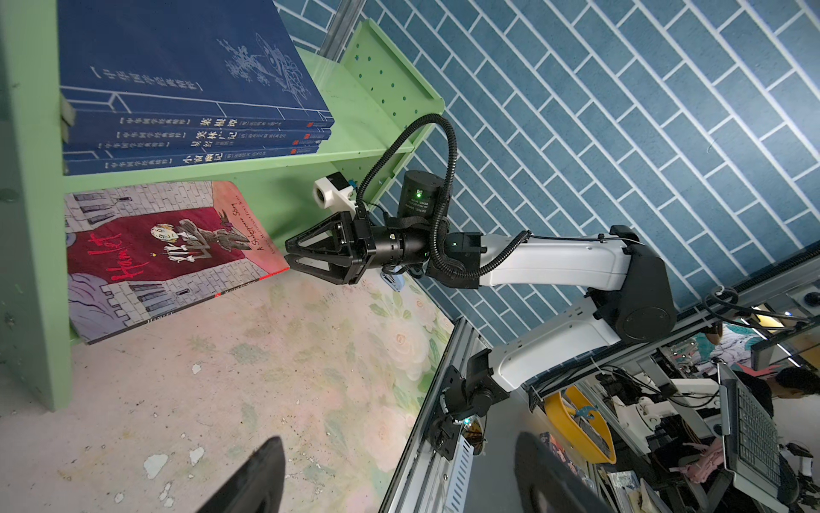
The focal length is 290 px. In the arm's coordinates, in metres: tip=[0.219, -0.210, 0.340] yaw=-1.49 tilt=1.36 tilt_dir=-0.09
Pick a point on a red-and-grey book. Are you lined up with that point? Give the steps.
Red-and-grey book: at (163, 253)
Where the gripper would land, going straight down: below the picture
Offset right in the picture ≈ -0.139 m
Offset up in the picture ≈ 0.198 m
Picture right, in the arm's axes = (cos(yaw), sin(yaw)) = (cos(-1.49), sin(-1.49)) = (0.081, -0.997)
Picture up, in the arm's axes = (-sin(yaw), cos(yaw)) = (0.997, 0.081)
Move = offset right × picture right + offset up × picture up = -0.139 × (0.081, -0.997) + 0.198 × (0.997, 0.081) = (0.186, 0.155) m
Goal = tip + move = (0.219, -0.210) + (0.186, 0.155) = (0.405, -0.055) m
Length of the move = √(0.186² + 0.155²) = 0.242 m
Lined up (within 0.02 m)? 0.242 ≥ 0.02, so no
